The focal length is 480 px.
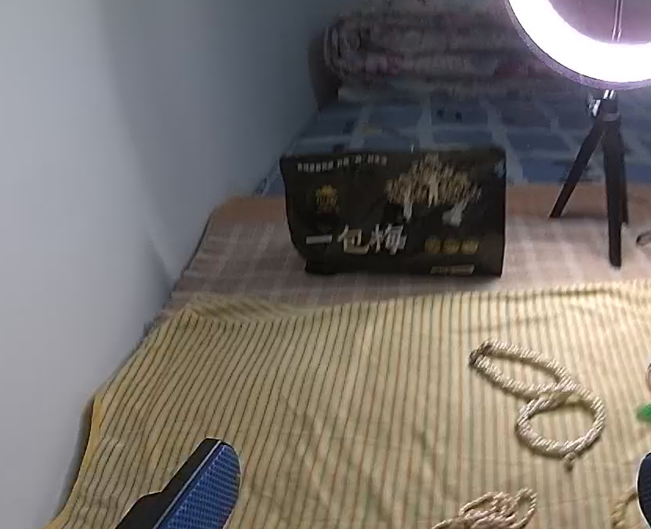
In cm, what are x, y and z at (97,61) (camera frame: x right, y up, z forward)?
(-25.6, 21.8, 45.0)

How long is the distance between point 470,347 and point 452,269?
0.115 meters

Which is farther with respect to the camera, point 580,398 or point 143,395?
point 143,395

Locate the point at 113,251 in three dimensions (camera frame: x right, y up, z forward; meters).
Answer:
(-0.236, 0.018, 0.499)

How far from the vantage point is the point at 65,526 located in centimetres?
33.3

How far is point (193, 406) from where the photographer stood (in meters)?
0.421

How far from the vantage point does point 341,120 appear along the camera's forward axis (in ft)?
3.791

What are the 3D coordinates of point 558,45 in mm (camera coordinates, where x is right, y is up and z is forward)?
(226, 234, 421)

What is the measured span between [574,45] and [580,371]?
0.333 metres

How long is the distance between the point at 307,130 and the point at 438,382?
859mm

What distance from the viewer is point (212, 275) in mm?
608

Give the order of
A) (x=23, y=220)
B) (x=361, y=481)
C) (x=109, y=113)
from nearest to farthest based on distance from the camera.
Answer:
(x=361, y=481)
(x=23, y=220)
(x=109, y=113)

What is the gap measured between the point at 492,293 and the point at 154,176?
1.402ft

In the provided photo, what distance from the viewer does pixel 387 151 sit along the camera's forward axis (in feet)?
1.567

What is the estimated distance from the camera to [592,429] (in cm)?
31.7

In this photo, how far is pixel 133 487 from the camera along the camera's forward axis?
1.187 ft

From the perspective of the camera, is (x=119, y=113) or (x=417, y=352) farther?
(x=119, y=113)

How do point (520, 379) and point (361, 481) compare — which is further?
point (520, 379)

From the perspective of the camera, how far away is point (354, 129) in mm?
1072

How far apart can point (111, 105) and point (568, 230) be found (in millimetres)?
576

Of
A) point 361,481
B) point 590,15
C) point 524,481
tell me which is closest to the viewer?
point 524,481

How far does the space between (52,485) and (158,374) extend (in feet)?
0.529

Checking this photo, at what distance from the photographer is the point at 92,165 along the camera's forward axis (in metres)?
0.461
